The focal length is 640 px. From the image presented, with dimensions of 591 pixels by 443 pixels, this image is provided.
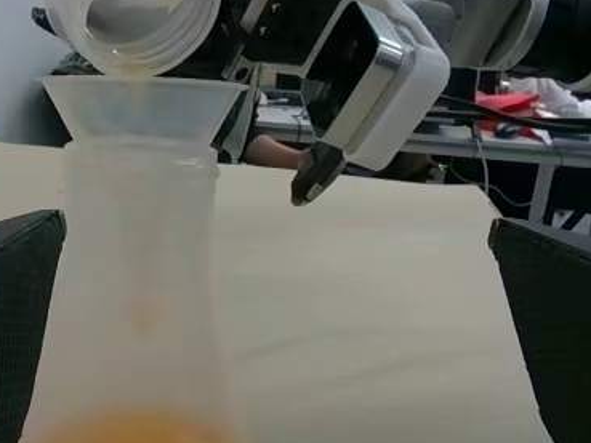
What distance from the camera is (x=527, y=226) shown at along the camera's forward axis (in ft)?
0.33

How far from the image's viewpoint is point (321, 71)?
0.21m

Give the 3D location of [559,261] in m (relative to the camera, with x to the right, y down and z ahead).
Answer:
(0.034, 0.005, 0.086)

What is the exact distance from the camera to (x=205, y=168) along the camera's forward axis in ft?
0.61

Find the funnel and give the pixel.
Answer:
(144, 109)

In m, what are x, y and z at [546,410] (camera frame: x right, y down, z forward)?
(0.034, 0.025, 0.089)

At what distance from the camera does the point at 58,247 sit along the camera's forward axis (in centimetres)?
9.8

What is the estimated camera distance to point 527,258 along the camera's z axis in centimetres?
9.6

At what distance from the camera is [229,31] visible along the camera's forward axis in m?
0.20

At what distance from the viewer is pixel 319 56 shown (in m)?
0.21

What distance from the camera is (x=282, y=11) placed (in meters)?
0.20
